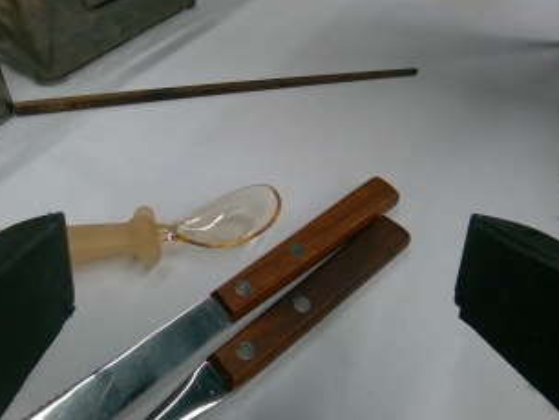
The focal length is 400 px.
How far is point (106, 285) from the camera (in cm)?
14.9
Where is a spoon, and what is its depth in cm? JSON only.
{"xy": [227, 223], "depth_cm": 17.3}
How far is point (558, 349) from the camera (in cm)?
6.5
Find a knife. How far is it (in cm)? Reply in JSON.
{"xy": [262, 342], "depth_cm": 13.1}
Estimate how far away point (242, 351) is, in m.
0.127
